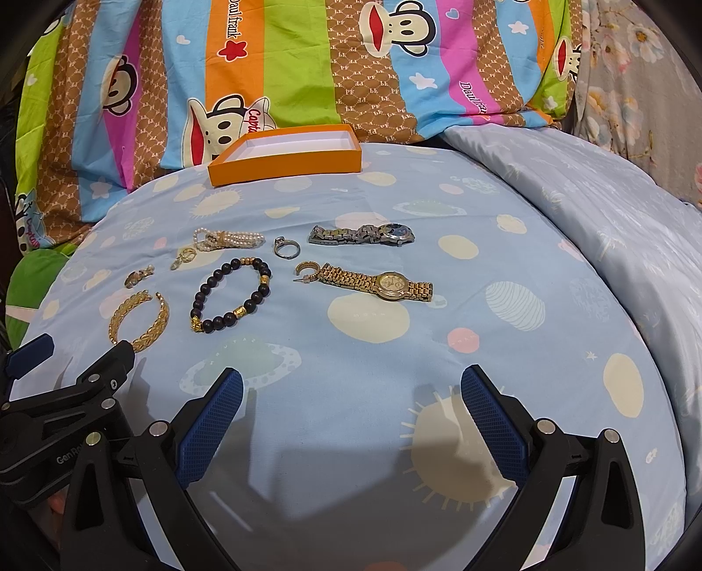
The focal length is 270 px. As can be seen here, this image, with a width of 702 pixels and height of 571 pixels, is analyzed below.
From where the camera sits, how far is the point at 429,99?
0.458m

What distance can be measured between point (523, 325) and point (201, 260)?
256 mm

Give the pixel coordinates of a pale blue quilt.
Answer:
(592, 211)

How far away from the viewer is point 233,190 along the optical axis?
305 millimetres

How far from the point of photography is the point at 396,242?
21.3cm

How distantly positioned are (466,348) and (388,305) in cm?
5.5

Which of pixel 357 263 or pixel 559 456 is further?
pixel 357 263

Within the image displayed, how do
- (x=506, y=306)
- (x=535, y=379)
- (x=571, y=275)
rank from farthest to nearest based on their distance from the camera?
(x=571, y=275) → (x=506, y=306) → (x=535, y=379)

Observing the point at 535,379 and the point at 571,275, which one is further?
the point at 571,275

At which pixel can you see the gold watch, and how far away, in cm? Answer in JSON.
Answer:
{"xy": [386, 283], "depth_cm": 17.8}

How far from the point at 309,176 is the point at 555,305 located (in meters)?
0.306

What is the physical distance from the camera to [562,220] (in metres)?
0.228

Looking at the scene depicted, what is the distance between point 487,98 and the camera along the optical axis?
1.569ft

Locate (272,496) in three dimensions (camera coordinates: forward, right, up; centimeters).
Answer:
(9.2, -3.5, -8.8)

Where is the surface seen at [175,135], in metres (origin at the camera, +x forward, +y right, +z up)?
(0.425, -0.390, 0.353)

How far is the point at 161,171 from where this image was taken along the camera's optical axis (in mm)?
444

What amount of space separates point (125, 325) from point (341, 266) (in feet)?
0.600

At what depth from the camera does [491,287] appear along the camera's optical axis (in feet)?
0.587

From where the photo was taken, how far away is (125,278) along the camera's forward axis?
0.199 meters
